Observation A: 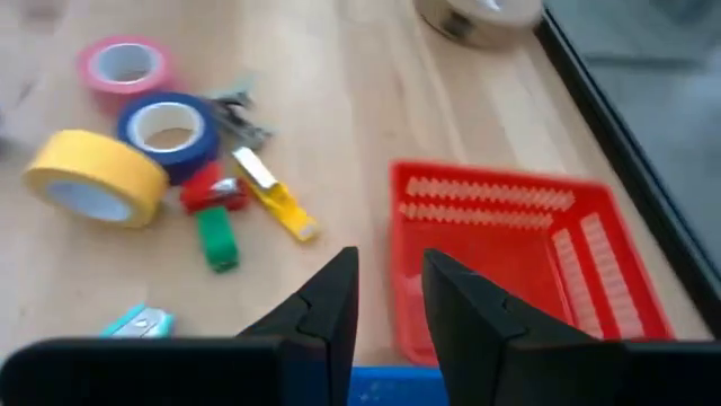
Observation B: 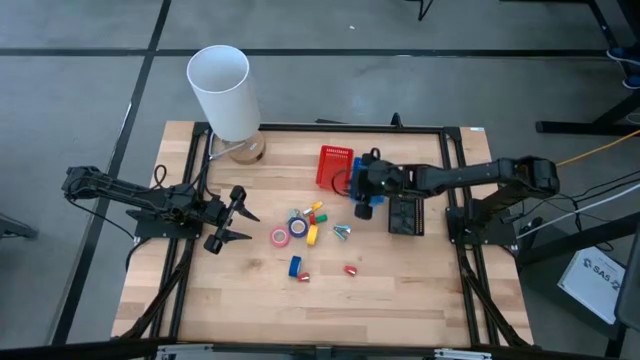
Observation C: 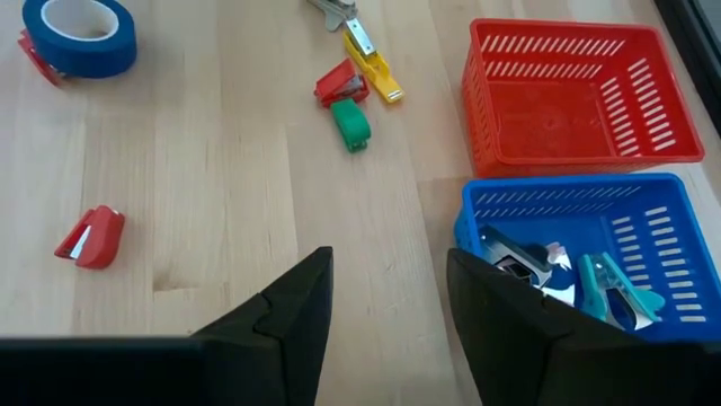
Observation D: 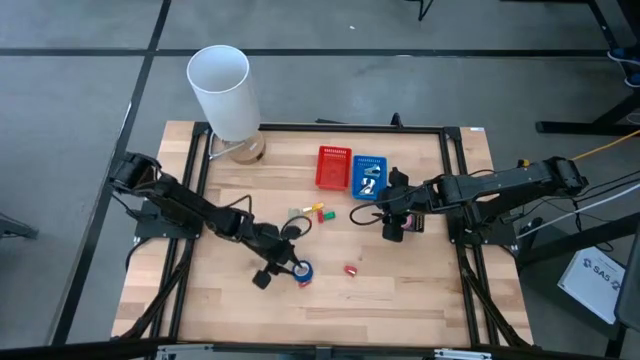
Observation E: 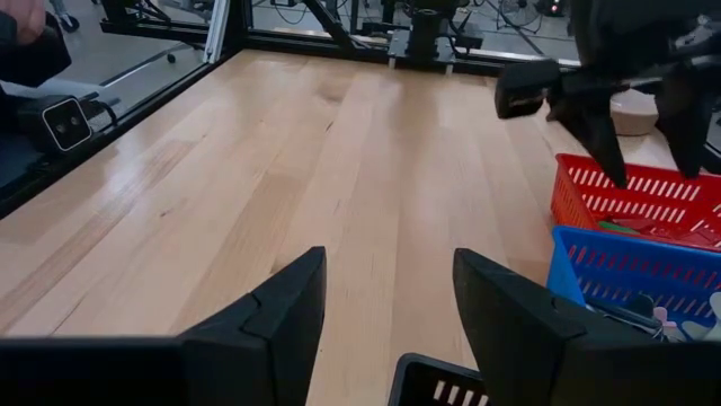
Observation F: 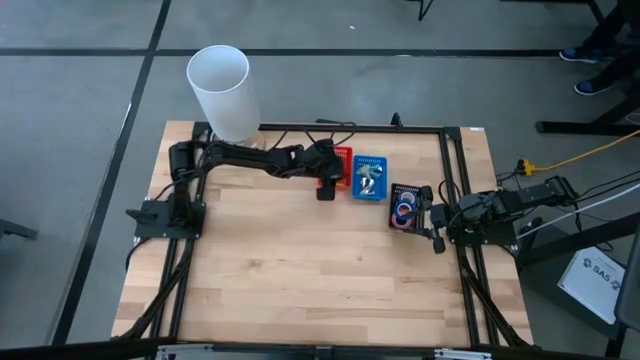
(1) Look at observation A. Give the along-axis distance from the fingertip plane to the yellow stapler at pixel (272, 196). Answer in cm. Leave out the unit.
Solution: 13.4
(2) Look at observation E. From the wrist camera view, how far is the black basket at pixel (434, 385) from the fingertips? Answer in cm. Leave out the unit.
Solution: 9.5
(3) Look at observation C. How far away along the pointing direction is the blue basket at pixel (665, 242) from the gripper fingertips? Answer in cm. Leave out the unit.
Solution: 12.2
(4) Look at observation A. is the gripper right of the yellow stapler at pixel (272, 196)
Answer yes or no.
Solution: yes
